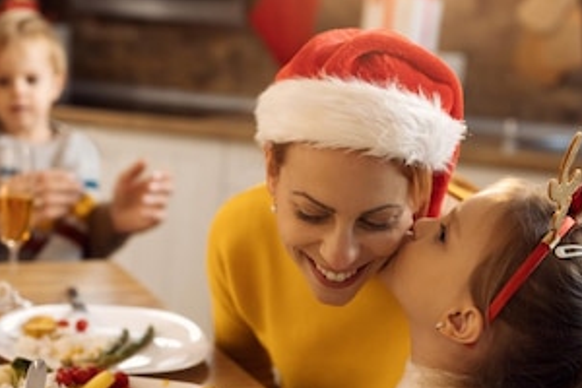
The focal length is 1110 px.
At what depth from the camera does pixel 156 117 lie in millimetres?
4208

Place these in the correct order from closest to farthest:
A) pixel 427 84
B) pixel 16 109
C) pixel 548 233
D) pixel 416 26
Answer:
pixel 548 233 → pixel 427 84 → pixel 16 109 → pixel 416 26

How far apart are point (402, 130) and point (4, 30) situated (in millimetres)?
1541

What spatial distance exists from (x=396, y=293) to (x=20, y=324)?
25.2 inches

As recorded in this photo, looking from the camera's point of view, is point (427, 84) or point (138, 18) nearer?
point (427, 84)

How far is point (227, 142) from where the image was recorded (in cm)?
407

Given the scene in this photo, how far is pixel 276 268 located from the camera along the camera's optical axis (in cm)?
189

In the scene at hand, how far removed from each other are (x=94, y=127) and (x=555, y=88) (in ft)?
6.02

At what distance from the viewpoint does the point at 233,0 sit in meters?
4.62

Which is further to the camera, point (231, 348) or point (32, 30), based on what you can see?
point (32, 30)

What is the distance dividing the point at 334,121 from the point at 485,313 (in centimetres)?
34

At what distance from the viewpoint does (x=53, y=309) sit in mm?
1906

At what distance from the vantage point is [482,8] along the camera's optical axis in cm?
456

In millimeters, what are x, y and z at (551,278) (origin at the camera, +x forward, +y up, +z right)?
(1412, -106, 326)

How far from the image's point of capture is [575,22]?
174 inches

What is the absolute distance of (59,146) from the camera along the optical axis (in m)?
2.90

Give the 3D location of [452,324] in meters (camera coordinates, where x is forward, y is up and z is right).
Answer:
(1.45, -0.17, 0.21)

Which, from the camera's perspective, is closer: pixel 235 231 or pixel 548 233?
pixel 548 233

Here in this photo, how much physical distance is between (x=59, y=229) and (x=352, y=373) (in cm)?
110

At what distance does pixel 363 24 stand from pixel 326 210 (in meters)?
3.01

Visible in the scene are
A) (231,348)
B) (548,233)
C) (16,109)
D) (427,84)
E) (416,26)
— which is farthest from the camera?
(416,26)

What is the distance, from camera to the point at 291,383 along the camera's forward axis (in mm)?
1863

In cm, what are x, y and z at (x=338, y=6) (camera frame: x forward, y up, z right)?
(469, 78, 20)
